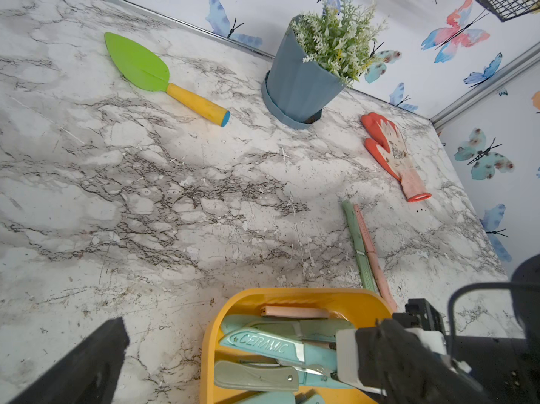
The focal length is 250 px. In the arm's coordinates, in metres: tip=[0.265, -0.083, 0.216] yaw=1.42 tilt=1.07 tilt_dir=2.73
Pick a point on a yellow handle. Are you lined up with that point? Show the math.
Yellow handle: pixel (205, 107)
Where the gripper would land, going straight down: (159, 343)
Gap right in the picture ≈ 0.015 m
Gap up in the picture ≈ 0.290 m
Picture right, in the arm's axes = (cos(yaw), sin(yaw)) = (cos(1.42), sin(1.42)) = (0.150, 0.989)
Picture up, in the arm's axes = (-sin(yaw), cos(yaw)) = (-0.989, 0.150)
Move = gap right × picture right + gap up × picture up = 0.015 × (0.150, 0.989) + 0.290 × (-0.989, 0.150) = (-0.285, 0.058) m
Target = tip + move = (0.265, -0.083) + (-0.285, 0.058) = (-0.020, -0.025) m
Length of the move = √((-0.285)² + 0.058²) = 0.291 m
Lined up (within 0.02 m)? 0.291 ≥ 0.02, so no
